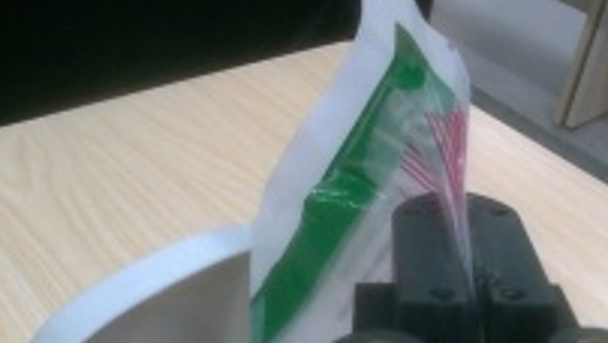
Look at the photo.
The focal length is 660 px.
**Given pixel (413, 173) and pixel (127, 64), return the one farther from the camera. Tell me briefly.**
Looks like pixel (127, 64).

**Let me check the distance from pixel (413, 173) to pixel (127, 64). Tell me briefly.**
Looks like 35.8 in.

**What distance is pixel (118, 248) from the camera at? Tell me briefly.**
Close to 16.1 in.

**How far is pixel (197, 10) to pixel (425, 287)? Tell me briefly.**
Straight line: 38.5 in.

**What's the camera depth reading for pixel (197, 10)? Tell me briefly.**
39.8 in.

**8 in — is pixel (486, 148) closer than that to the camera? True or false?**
False

